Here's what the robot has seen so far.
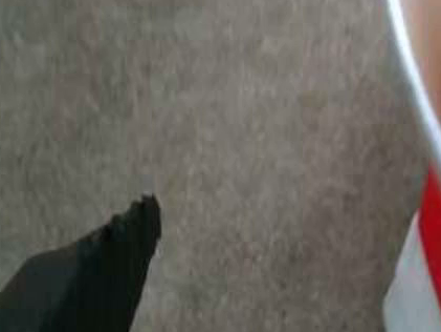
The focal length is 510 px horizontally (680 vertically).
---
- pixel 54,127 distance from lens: 20.7 centimeters.
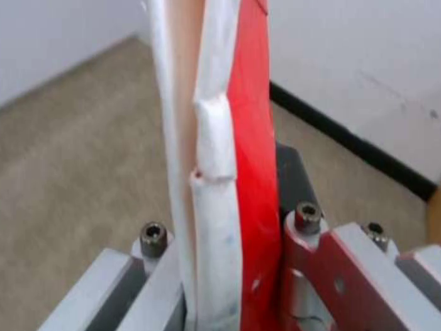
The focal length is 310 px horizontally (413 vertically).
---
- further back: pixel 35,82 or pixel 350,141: Pixel 350,141.
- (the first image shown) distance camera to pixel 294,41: 18.8 centimeters.
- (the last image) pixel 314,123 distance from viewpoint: 104.8 centimeters.
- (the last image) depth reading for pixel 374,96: 93.0 centimeters.
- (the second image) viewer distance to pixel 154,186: 74.9 centimeters.
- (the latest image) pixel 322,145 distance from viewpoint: 101.2 centimeters.
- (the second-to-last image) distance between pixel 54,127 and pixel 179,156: 5.0 centimeters.
